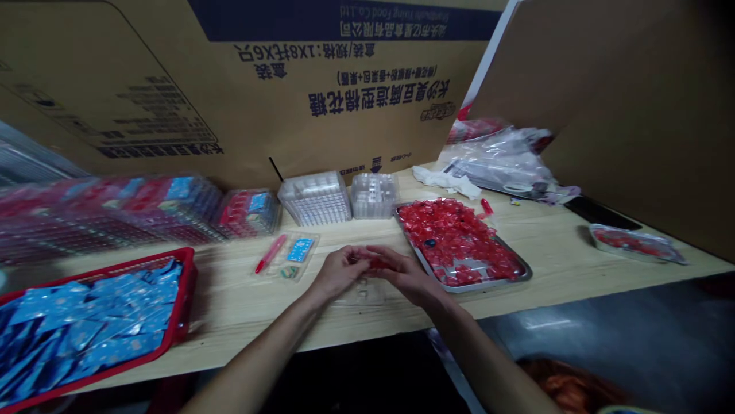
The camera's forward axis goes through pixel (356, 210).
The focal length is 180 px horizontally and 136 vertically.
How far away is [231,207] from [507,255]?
641 millimetres

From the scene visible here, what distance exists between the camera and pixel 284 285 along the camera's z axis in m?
0.371

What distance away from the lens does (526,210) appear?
0.516m

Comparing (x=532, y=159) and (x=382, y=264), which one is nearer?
(x=382, y=264)

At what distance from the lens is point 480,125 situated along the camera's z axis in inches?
35.02

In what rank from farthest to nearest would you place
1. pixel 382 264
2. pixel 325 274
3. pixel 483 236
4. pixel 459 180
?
pixel 459 180 → pixel 483 236 → pixel 382 264 → pixel 325 274

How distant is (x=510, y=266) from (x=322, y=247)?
403mm

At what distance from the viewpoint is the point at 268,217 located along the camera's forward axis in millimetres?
455

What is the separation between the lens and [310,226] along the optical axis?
1.633 feet

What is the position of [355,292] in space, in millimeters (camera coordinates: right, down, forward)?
(-2, 212, 354)

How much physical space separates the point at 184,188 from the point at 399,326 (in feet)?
1.773

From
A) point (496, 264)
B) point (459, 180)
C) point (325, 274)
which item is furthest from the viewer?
point (459, 180)

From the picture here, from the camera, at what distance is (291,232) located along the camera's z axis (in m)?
0.478

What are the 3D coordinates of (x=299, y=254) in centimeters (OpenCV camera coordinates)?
(-13.0, 13.7, 41.5)

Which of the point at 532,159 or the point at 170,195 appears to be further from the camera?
the point at 532,159

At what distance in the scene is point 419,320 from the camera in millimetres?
310

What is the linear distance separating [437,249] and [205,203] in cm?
54.2

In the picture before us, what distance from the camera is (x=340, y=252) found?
1.047 feet

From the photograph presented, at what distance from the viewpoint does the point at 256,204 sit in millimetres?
454

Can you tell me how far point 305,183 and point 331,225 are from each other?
0.163m

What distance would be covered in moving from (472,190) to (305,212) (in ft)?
1.667

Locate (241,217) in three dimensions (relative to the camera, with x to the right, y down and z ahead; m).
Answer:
(-0.270, 0.025, 0.428)

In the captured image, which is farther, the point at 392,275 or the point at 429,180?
the point at 429,180
